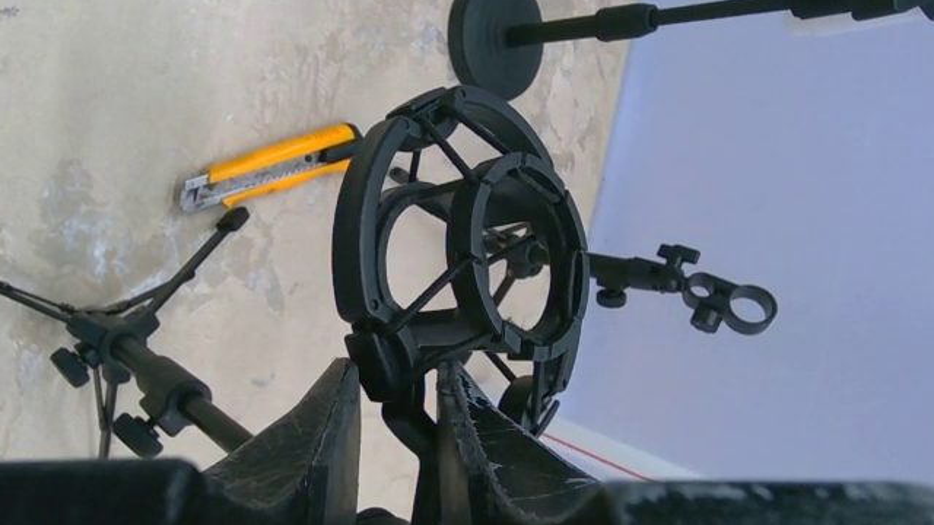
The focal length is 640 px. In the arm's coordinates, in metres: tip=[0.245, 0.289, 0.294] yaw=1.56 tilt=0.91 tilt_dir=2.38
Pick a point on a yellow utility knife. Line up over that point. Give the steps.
Yellow utility knife: at (313, 155)
Going straight down, the gripper lands at: (400, 371)
Error right in the picture ~ 0.155 m (measured parallel to the ground, though from here the point appears left of the landing spot)
Error up in the picture ~ 0.040 m
Picture right, in the arm's axes = (cos(yaw), sin(yaw)) = (cos(1.56), sin(1.56)) = (0.011, 1.000)
Picture up, in the arm's axes = (-sin(yaw), cos(yaw)) = (-1.000, 0.011)
Move = error right * picture right + error up * picture up = 0.155 * (0.011, 1.000) + 0.040 * (-1.000, 0.011) = (-0.038, 0.155) m
Target = tip + move = (0.245, 0.289) + (-0.038, 0.155) = (0.207, 0.444) m
Length of the move = sqrt((-0.038)**2 + 0.155**2) = 0.160 m
Lined up before the move (within 0.02 m)? 0.160 >= 0.02, so no
